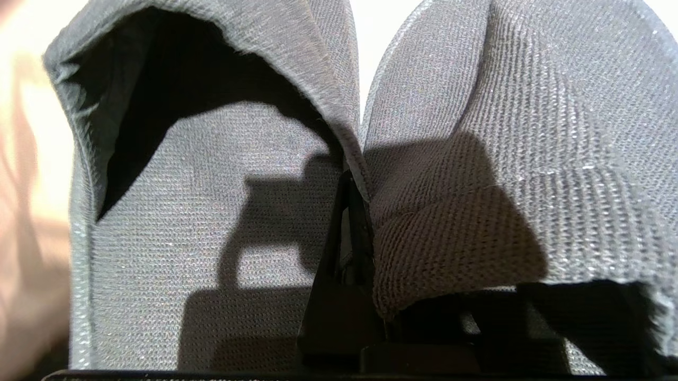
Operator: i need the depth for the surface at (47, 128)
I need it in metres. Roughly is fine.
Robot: 0.46 m
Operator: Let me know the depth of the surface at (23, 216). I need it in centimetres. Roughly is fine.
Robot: 48 cm
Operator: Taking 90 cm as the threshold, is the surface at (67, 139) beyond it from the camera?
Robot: nope
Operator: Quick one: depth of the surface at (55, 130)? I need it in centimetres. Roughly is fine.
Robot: 46 cm
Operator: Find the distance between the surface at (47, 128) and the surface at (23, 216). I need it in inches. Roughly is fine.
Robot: 5 in
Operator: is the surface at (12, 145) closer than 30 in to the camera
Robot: yep
